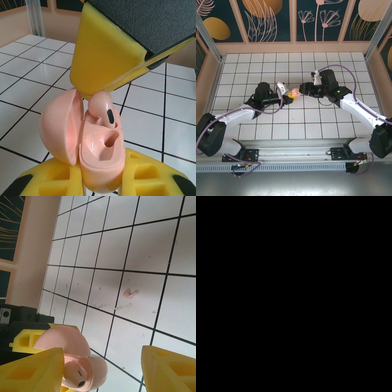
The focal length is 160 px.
Please compare the surface at (104, 348) and the surface at (166, 337) and say which is nearer to the camera. Tell me briefly.
Pretty sure it's the surface at (166, 337).
What's the depth of the surface at (195, 230) in this frame? Tell me briefly.
Roughly 25.4 cm.
Check the photo: how much farther is the surface at (60, 287) than the surface at (157, 365)? Tell me briefly.
Approximately 48.5 cm.
